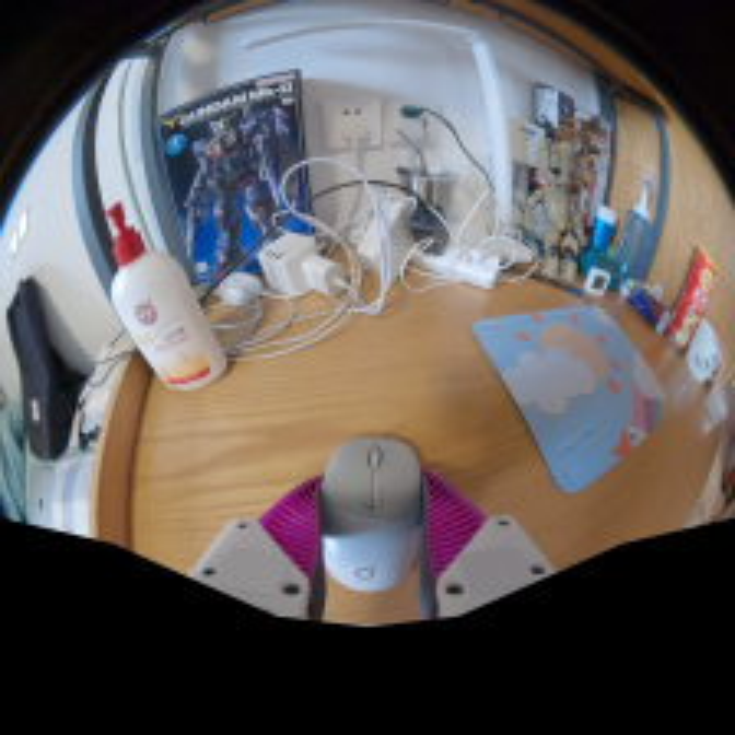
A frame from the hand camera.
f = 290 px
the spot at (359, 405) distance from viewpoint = 0.257 metres
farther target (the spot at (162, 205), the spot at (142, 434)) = the spot at (162, 205)
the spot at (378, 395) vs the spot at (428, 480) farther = the spot at (378, 395)
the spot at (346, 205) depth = 0.423 metres
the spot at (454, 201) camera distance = 0.449 metres
